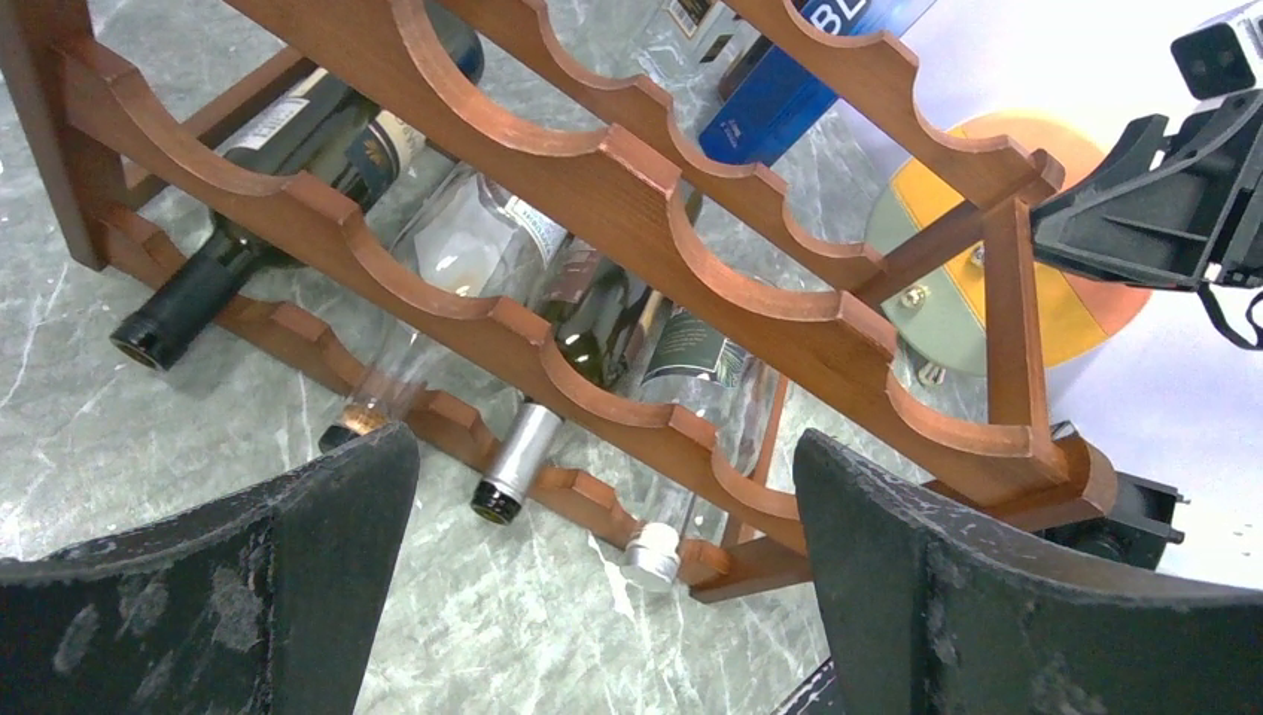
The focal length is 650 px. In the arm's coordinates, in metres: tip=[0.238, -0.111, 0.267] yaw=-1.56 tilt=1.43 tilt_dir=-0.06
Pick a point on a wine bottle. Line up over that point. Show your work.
Wine bottle: at (480, 245)
Where the gripper would land: (392, 604)
Gap right in the picture ~ 0.001 m
Gap up in the picture ~ 0.195 m
Picture right, in the arm's axes = (cos(yaw), sin(yaw)) = (cos(-1.56), sin(-1.56)) = (0.011, -1.000)
Picture up, in the arm's axes = (-sin(yaw), cos(yaw)) = (1.000, 0.011)
Move = gap right * picture right + gap up * picture up = 0.001 * (0.011, -1.000) + 0.195 * (1.000, 0.011) = (0.195, 0.001) m
Goal = tip + move = (0.238, -0.111) + (0.195, 0.001) = (0.433, -0.110) m
Length of the move = sqrt(0.195**2 + 0.001**2) = 0.195 m
Lined up to begin with (within 0.02 m)? 0.195 >= 0.02, so no
